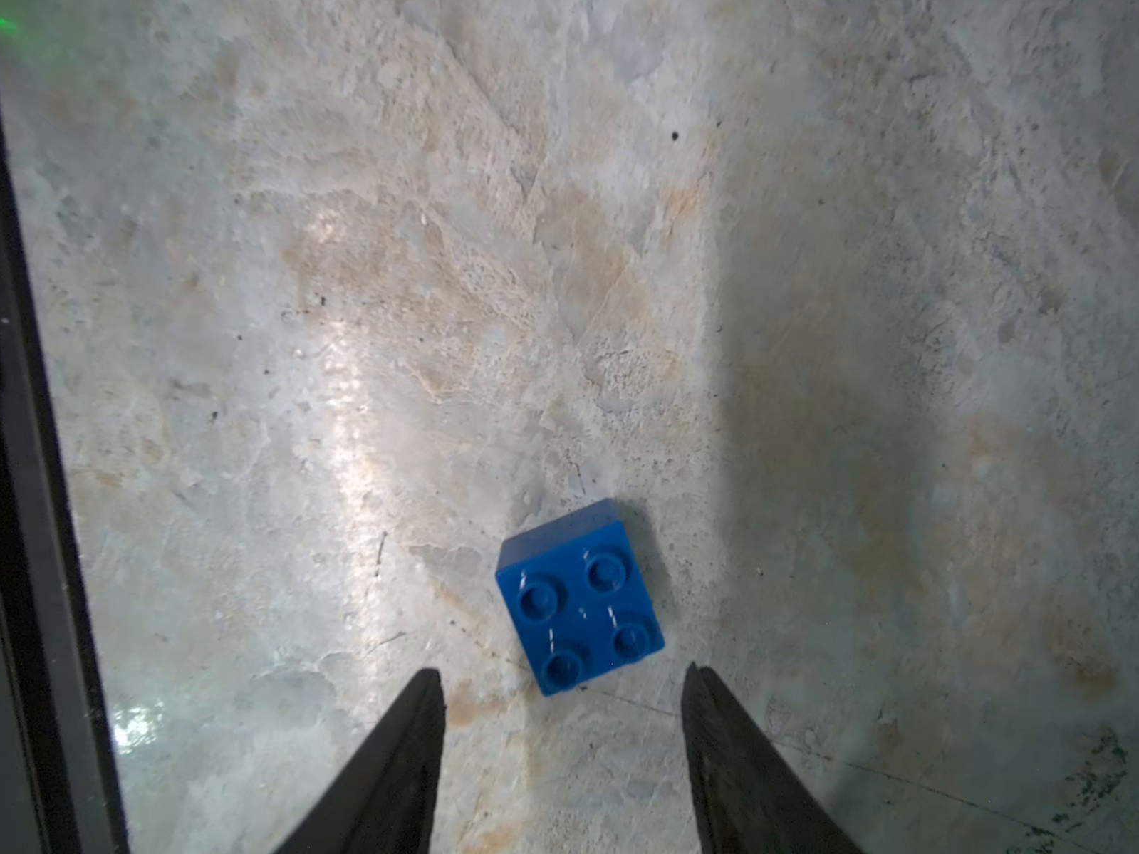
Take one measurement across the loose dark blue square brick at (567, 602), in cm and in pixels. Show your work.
Real span ≈ 3.1 cm
Endpoints: (514, 624), (640, 573)
Span in pixels = sqrt((640 - 514)^2 + (624 - 573)^2) = 136 px
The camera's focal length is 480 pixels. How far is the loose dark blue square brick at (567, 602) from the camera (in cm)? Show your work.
Depth = focal length * real span / span in pixels = 480 * 3.1 / 136 = 10.9 cm
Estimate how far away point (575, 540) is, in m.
0.110
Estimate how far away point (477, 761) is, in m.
0.135
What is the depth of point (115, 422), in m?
0.121
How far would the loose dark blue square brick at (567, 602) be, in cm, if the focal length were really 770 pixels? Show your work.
Depth = focal length * real span / span in pixels = 770 * 3.1 / 136 = 17.6 cm
